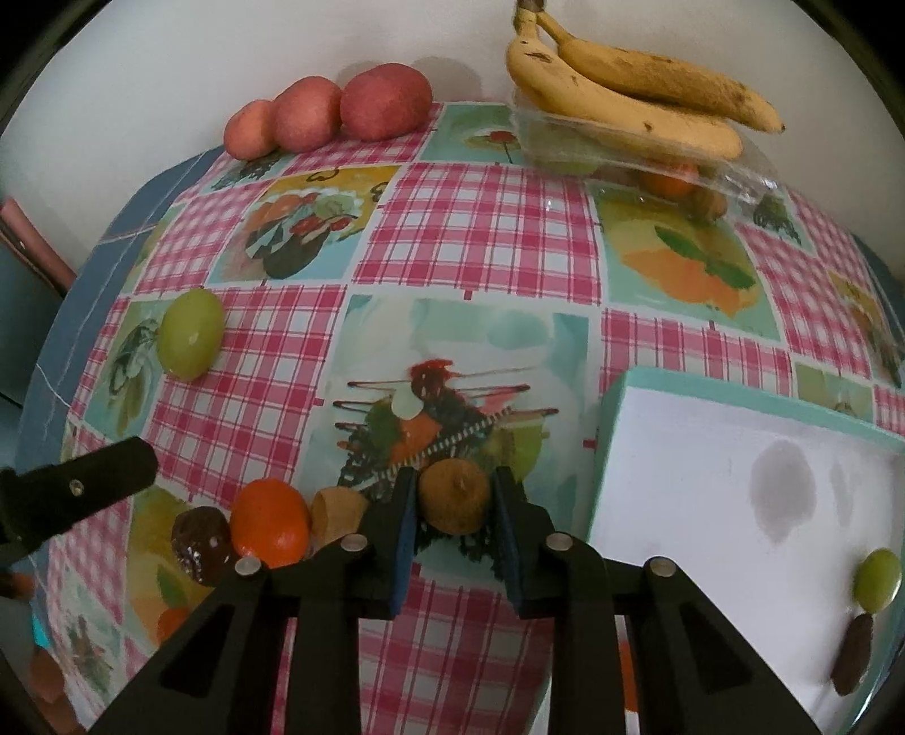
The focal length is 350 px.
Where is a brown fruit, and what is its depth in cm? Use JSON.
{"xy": [453, 488], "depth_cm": 10.5}
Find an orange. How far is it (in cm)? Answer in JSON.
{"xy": [271, 519], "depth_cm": 10.1}
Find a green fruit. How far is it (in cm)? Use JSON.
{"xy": [190, 335], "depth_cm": 13.7}
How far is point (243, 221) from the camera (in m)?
0.205
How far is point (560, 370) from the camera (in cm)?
13.8
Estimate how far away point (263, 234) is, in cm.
19.3
